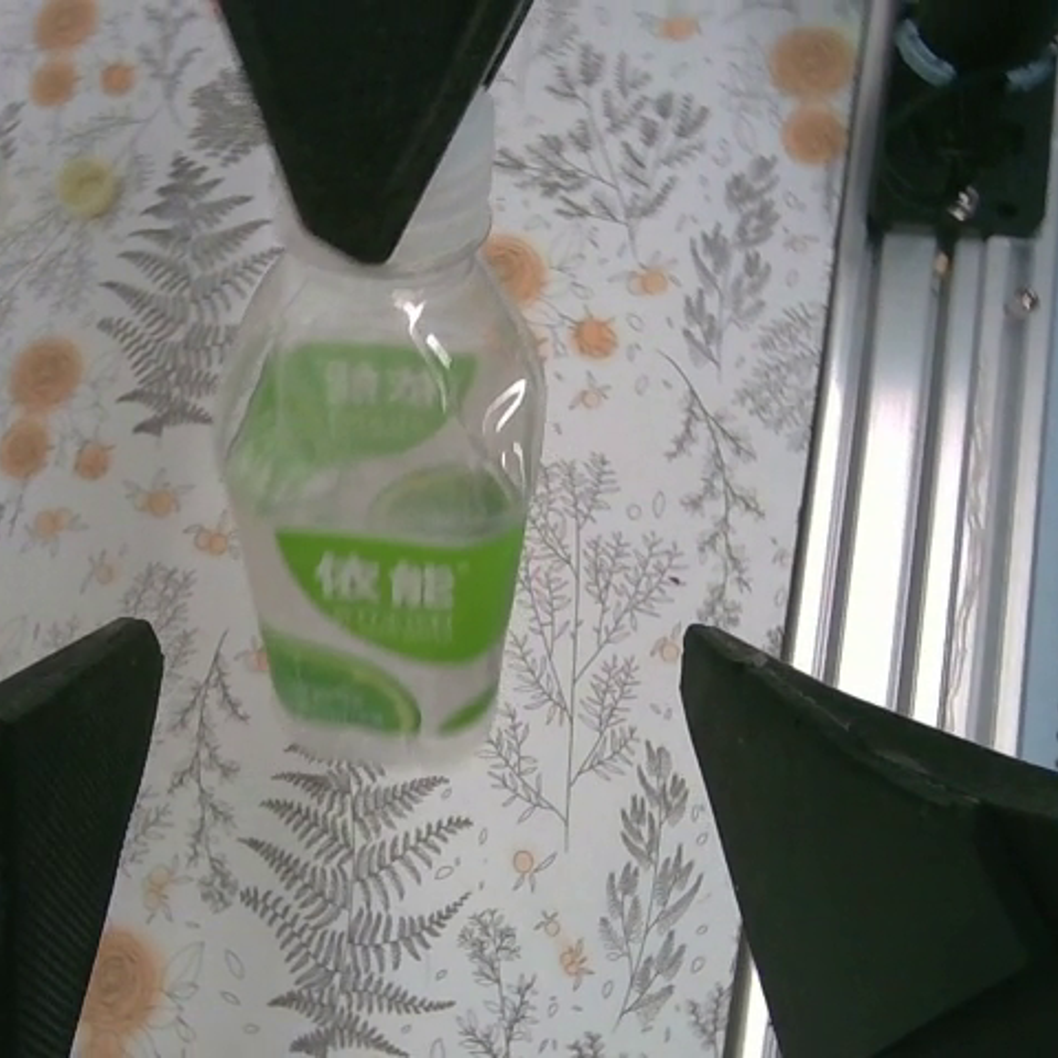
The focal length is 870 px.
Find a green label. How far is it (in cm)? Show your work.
Position in the image: (419, 600)
Opposite edges: (311, 599), (512, 592)
Apparent size = sqrt((512 - 311)**2 + (599 - 592)**2) = 201 px
Real size ~ 3.8 cm
Depth = focal length * real size / apparent size = 870 * 3.8 / 201 = 16.4 cm
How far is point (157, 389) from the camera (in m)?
0.432
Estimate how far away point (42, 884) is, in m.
0.102
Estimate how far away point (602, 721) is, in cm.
36.5
